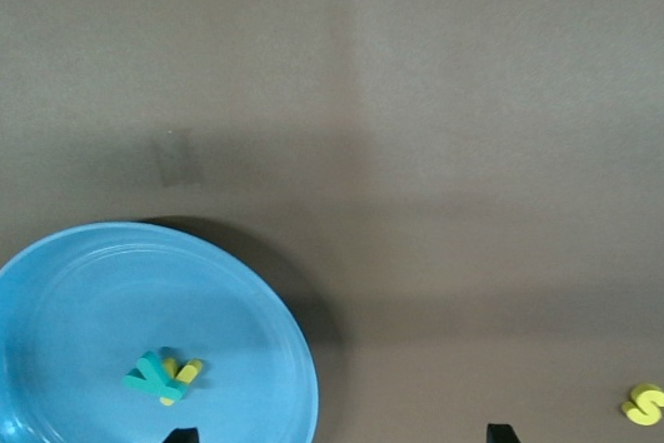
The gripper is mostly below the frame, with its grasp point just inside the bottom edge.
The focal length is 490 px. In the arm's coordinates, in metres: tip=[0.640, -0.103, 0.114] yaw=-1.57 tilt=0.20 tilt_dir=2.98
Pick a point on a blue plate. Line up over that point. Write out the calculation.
Blue plate: at (95, 295)
Going straight down, the gripper lands at: (365, 300)
Error right in the picture ≈ -0.156 m
Error up in the picture ≈ 0.005 m
Picture right, in the arm's axes = (cos(yaw), sin(yaw)) = (cos(-1.57), sin(-1.57)) = (0.001, -1.000)
Picture up, in the arm's axes = (-sin(yaw), cos(yaw)) = (1.000, 0.001)
Move = error right × picture right + error up × picture up = -0.156 × (0.001, -1.000) + 0.005 × (1.000, 0.001) = (0.005, 0.156) m
Target = tip + move = (0.640, -0.103) + (0.005, 0.156) = (0.645, 0.053) m
Length of the move = √(0.005² + 0.156²) = 0.156 m
Already lined up (within 0.02 m)? 0.156 ≥ 0.02, so no
